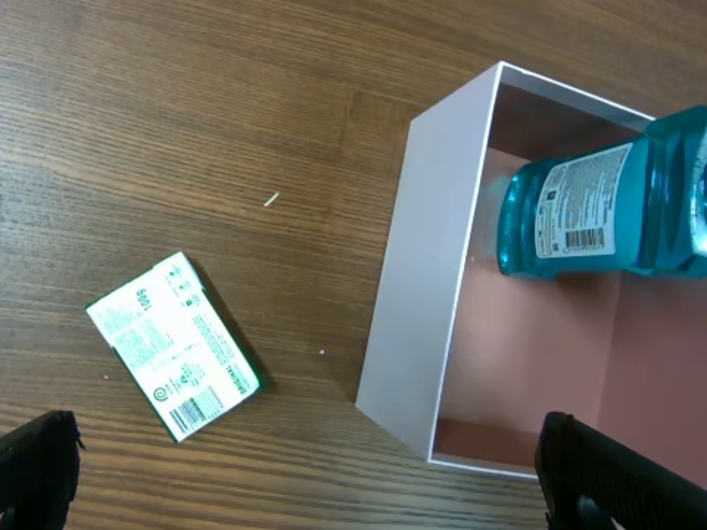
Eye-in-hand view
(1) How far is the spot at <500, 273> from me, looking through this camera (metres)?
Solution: 0.338 m
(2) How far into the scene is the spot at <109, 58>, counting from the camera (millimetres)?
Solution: 259 mm
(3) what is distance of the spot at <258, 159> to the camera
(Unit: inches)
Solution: 11.2 in
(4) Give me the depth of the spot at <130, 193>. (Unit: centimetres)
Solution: 26.0 cm
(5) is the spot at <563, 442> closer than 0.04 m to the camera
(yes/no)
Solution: no
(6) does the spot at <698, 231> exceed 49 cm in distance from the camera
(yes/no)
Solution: no
